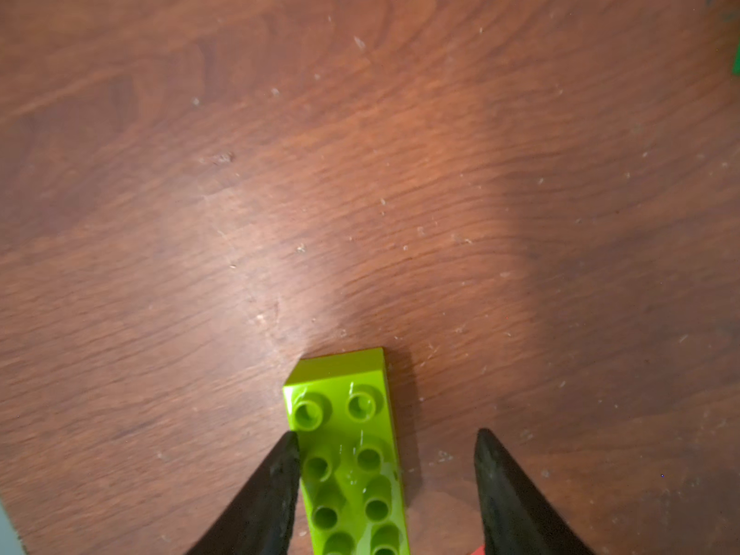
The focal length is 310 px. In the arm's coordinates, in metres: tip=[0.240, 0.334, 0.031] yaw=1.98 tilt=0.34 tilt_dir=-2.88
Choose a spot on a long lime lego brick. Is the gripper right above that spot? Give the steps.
Long lime lego brick: at (345, 456)
Spot straight below the gripper: (391, 446)
Gap right in the picture: about -0.014 m
Gap up in the picture: about -0.003 m
Picture right, in the arm's axes = (cos(yaw), sin(yaw)) = (cos(1.98), sin(1.98)) = (-0.398, 0.917)
Picture up, in the arm's axes = (-sin(yaw), cos(yaw)) = (-0.917, -0.398)
Move = gap right * picture right + gap up * picture up = -0.014 * (-0.398, 0.917) + (-0.003) * (-0.917, -0.398) = (0.008, -0.012) m
Goal = tip + move = (0.240, 0.334) + (0.008, -0.012) = (0.248, 0.322) m
Length of the move = sqrt(0.008^2 + (-0.012)^2) = 0.014 m
Lined up (within 0.02 m)? 0.014 < 0.02, so yes
